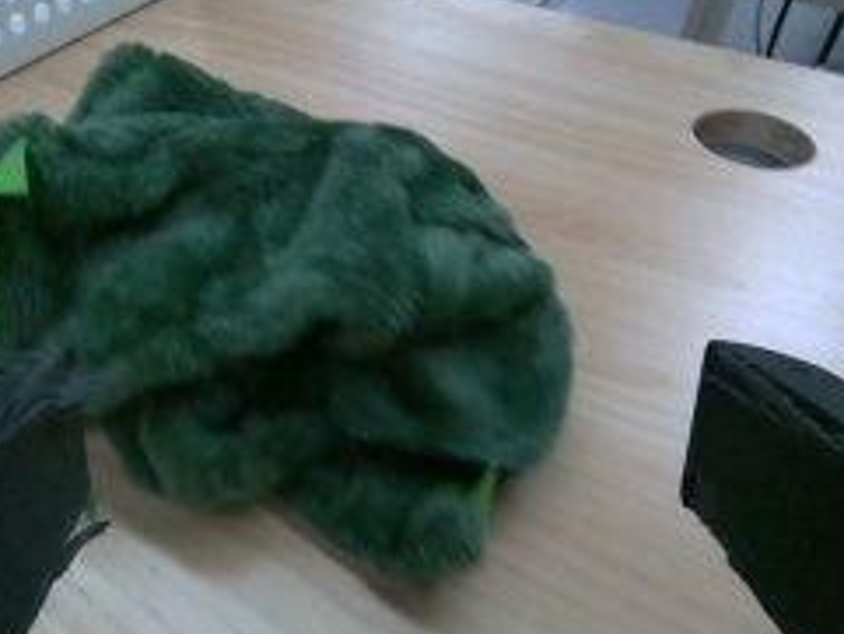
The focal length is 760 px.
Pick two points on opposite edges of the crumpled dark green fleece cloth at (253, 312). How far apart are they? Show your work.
True size ≈ 10.6 cm
Edges: (190, 500), (318, 121)
Apparent size = sqrt((318 - 190)^2 + (500 - 121)^2) = 400 px
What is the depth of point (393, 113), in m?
0.344
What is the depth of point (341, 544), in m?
0.190
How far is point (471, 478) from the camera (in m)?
0.188
